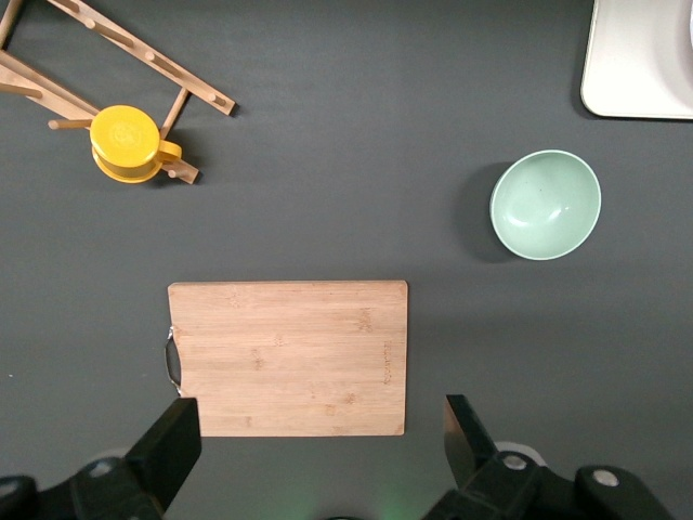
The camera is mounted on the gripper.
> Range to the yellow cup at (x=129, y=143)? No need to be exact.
45 cm.
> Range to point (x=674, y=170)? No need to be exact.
55 cm.
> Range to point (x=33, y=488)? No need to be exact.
10 cm.
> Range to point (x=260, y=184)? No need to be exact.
56 cm.
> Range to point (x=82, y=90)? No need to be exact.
53 cm.
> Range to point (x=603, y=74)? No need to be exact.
52 cm.
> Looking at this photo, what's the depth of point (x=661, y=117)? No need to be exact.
54 cm.
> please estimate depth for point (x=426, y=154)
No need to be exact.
55 cm.
